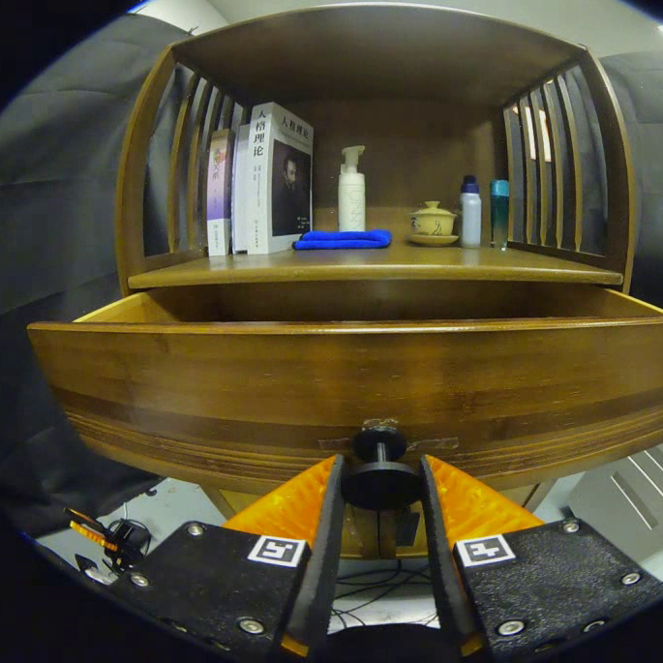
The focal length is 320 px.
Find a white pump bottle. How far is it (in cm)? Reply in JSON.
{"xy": [348, 177], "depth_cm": 44.8}
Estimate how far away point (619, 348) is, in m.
0.141
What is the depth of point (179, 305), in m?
0.317
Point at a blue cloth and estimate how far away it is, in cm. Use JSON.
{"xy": [375, 238], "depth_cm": 43.0}
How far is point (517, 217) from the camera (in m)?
0.508
